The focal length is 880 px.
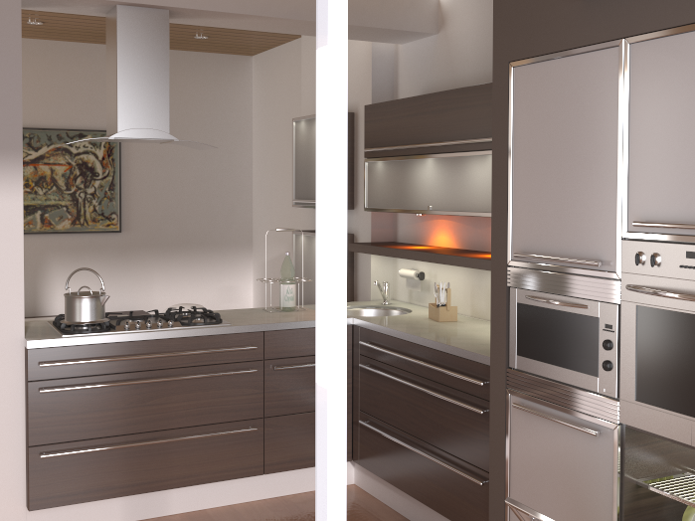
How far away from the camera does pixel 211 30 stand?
20.4 ft

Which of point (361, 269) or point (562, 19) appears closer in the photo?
point (562, 19)

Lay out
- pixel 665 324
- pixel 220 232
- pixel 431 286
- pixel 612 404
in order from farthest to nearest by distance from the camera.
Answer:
pixel 220 232 > pixel 431 286 > pixel 612 404 > pixel 665 324

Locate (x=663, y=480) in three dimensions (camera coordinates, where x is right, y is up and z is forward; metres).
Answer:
(1.04, -0.73, 2.92)

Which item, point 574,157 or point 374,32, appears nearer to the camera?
point 574,157

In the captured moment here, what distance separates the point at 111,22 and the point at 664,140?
2.73 meters

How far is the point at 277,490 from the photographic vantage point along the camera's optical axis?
4.57m

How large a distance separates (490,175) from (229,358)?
154 cm

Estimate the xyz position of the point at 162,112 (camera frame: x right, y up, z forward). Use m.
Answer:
(-0.89, 0.71, 4.24)

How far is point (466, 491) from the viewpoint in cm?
370

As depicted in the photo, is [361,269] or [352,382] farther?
[361,269]

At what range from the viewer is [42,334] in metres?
4.07

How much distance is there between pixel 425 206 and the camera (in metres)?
4.40

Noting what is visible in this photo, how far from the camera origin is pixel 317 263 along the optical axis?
0.83 m

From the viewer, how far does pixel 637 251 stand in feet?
8.89

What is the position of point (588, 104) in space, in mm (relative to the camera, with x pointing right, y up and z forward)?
(802, 518, 2900)

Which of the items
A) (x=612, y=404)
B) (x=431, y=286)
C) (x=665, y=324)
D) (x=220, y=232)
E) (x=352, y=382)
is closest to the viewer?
(x=665, y=324)

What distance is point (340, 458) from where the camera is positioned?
834 millimetres

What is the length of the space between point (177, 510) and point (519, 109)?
254cm

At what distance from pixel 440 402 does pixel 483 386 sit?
13.6 inches

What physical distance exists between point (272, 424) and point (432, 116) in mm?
1716

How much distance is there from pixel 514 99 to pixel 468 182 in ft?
2.71

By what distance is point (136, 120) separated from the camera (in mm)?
4183
